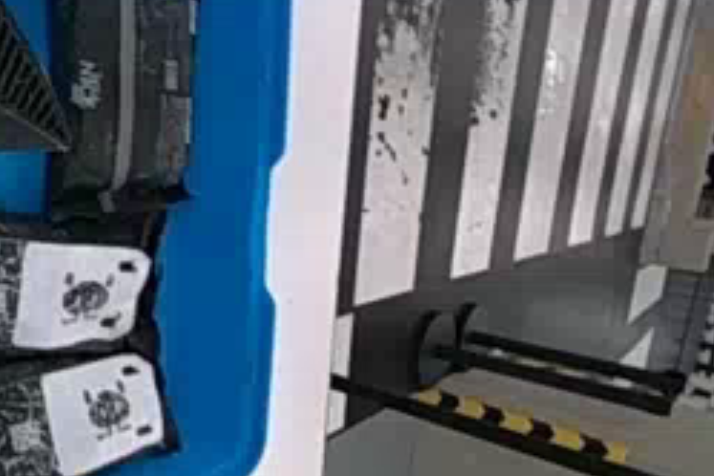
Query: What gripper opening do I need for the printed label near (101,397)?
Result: Roughly 6.3 centimeters.
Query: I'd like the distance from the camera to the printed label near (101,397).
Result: Roughly 33.7 centimeters.
